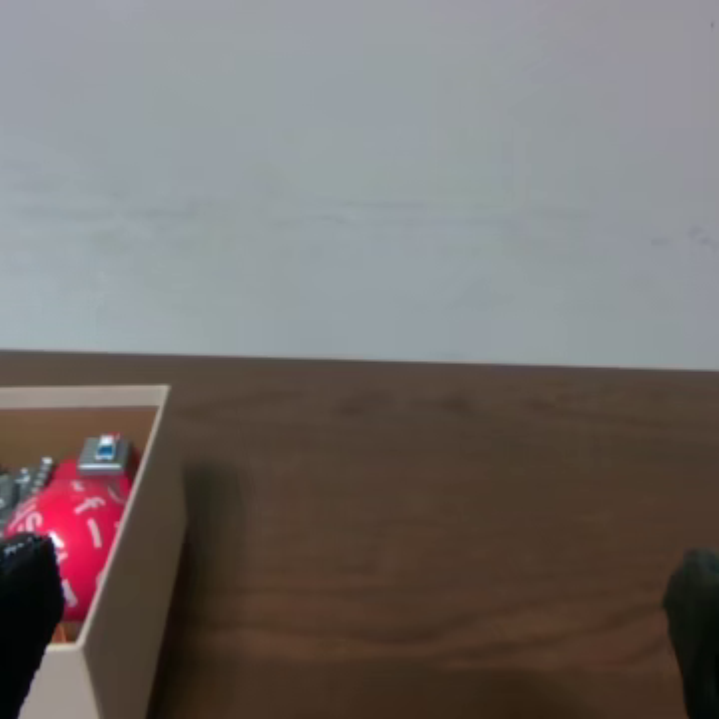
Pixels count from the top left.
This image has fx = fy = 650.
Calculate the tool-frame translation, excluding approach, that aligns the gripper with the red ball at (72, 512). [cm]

left by 13.0 cm; down by 11.4 cm

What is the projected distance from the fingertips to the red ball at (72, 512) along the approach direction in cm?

16.4 cm

